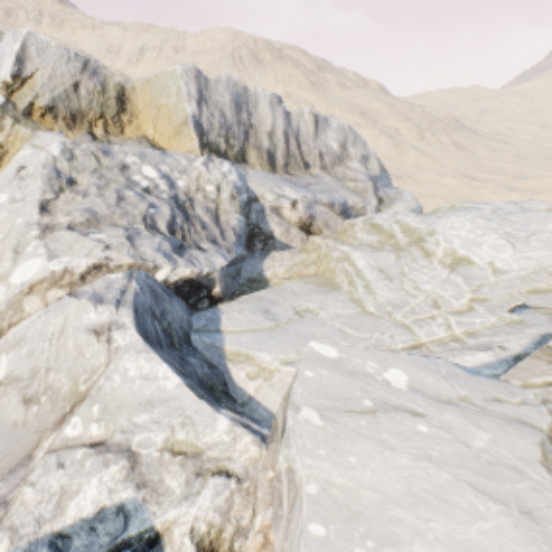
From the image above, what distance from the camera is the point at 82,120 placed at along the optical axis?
22.4m

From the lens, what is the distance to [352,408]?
688 cm

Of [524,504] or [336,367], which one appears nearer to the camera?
[524,504]

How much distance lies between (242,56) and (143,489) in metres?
70.6

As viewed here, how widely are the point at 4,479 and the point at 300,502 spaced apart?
497cm

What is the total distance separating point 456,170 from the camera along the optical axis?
58.5 meters

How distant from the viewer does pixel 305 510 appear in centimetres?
584

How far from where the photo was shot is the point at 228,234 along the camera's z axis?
17263mm

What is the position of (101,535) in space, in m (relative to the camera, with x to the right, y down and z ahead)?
(-2.02, 2.95, 7.04)

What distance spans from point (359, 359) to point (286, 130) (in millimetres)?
20693

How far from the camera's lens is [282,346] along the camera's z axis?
37.4 ft

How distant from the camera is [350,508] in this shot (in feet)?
19.2

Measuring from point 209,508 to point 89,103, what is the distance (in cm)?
1918

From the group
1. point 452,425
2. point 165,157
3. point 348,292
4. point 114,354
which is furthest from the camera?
point 165,157

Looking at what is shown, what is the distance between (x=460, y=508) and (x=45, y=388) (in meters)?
6.18

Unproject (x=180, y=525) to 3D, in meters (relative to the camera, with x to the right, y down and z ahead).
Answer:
(-1.09, 2.72, 6.94)

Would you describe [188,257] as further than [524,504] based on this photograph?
Yes

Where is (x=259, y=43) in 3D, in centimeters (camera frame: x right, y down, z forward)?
(-223, -2894, 7558)

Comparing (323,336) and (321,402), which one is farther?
(323,336)

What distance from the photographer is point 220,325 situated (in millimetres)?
13006

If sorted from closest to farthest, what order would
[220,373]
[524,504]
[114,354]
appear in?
[524,504] → [114,354] → [220,373]

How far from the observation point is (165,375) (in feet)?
27.9

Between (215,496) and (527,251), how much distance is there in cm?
889
